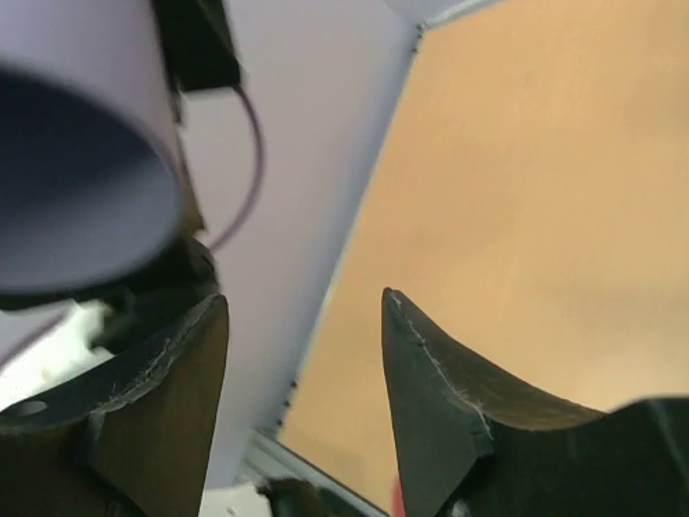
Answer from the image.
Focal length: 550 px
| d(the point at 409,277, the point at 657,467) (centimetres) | 67.9 |
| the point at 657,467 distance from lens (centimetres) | 3.3 |
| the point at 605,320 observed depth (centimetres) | 49.2 |
